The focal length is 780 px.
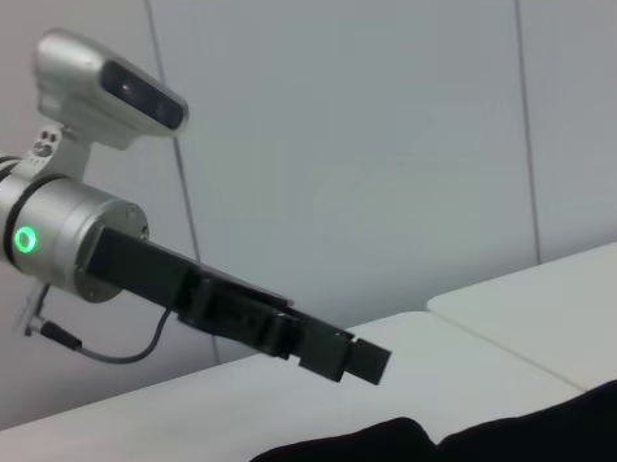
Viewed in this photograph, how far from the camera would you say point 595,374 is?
641mm

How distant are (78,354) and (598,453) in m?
0.52

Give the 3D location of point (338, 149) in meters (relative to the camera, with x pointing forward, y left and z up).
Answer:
(0.854, -0.033, 0.089)

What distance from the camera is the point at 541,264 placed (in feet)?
3.16

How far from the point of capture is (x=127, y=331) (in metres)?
0.84

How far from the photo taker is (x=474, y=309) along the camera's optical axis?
822mm

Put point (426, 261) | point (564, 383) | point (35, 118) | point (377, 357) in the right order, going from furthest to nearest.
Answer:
point (426, 261), point (35, 118), point (564, 383), point (377, 357)

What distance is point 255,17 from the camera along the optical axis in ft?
2.60

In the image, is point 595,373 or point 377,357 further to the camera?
point 595,373

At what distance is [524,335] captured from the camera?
73.8 centimetres

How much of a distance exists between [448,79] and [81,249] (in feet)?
1.78

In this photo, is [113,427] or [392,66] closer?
[113,427]

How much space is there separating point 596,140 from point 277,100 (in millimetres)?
400

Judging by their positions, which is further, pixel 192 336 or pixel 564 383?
pixel 192 336

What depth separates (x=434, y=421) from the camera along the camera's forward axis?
23.99 inches

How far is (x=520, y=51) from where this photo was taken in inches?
34.90

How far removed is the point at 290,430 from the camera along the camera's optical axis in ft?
2.07

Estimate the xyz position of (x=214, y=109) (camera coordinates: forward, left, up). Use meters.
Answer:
(0.807, 0.096, 0.125)

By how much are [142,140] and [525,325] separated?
0.42m

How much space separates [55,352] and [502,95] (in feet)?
1.84

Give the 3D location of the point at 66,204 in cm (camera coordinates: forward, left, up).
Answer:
(45.8, 13.9, 1.5)

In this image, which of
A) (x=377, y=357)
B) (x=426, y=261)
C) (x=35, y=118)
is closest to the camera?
(x=377, y=357)

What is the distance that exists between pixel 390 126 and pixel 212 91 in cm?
20.1
